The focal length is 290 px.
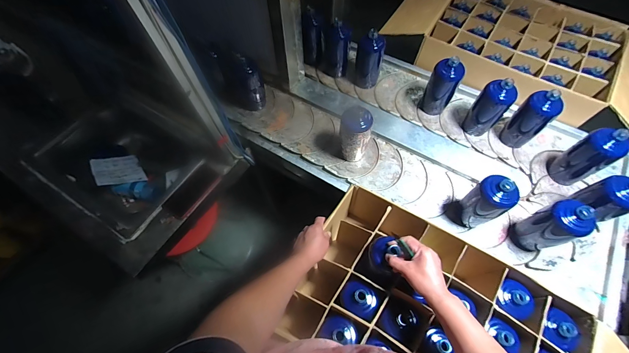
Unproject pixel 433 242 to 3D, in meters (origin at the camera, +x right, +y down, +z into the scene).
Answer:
(0.268, 0.148, 0.643)

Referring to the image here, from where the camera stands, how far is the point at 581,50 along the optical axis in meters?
0.910

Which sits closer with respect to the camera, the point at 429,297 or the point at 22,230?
the point at 429,297

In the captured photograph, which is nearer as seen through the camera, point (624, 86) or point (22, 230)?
point (624, 86)

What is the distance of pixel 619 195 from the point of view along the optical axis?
609 millimetres

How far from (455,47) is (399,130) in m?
0.321

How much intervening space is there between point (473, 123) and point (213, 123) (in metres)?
0.755

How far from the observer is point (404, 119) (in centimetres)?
89.6

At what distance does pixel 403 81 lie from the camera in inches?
38.11

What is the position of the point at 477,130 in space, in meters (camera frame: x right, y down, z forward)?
(0.501, -0.141, 0.878)

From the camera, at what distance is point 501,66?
2.835ft

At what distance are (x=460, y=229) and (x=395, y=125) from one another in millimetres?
348

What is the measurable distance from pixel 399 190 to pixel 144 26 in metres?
0.670

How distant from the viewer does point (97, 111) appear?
972 millimetres

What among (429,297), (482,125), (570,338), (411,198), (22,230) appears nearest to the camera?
(429,297)

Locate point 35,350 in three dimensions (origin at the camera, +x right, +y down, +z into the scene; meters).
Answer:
(-1.249, 0.779, 1.282)

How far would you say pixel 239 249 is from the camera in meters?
1.415

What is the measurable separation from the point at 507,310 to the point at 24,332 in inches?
74.18

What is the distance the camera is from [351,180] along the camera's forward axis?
806 mm

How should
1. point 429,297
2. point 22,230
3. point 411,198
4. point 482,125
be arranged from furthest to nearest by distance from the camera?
point 22,230 > point 482,125 > point 411,198 > point 429,297

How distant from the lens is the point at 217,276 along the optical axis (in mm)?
1378

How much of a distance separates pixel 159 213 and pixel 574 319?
3.287 ft

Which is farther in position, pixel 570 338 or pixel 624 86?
pixel 624 86
